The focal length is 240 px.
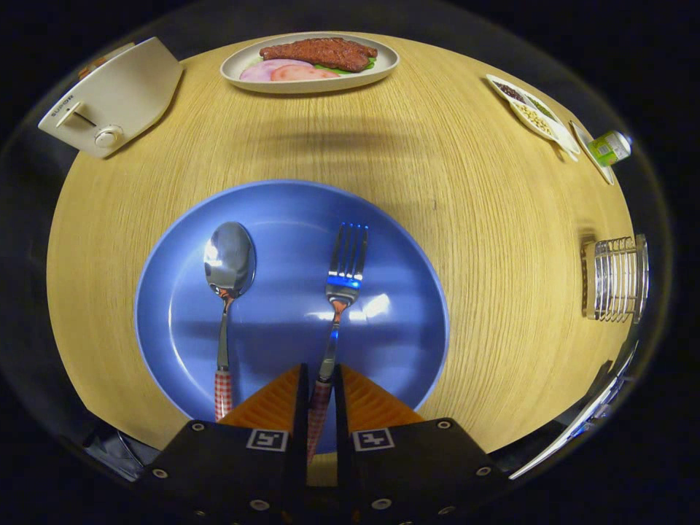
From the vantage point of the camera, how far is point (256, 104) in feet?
0.550

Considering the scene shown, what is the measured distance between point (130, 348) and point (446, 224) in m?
0.300

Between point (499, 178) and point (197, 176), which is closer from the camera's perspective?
point (197, 176)

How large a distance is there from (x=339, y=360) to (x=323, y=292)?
54 mm

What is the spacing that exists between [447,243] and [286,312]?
128mm

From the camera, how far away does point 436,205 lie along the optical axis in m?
0.170

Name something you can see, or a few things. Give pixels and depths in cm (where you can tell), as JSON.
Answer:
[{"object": "plate", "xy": [192, 292], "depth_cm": 13.8}, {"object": "fork", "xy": [339, 306], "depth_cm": 14.4}, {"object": "spoon", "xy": [228, 266], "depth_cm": 13.5}, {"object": "toaster", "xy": [111, 98]}, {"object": "table", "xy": [469, 240], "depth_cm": 17.0}]

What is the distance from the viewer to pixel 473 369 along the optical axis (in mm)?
161

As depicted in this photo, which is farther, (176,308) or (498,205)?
(498,205)

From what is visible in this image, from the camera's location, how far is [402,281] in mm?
143

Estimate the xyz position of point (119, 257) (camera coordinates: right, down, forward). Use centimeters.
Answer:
(-20.6, -0.9, 14.1)

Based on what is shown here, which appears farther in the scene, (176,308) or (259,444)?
(176,308)

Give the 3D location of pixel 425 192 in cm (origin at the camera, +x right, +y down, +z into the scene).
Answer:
(5.9, -6.2, 17.0)

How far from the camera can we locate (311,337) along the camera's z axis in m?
0.148

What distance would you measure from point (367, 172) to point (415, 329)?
0.429 ft

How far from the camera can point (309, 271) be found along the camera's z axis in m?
0.149

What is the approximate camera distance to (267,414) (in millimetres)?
79

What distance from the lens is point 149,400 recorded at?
0.423ft
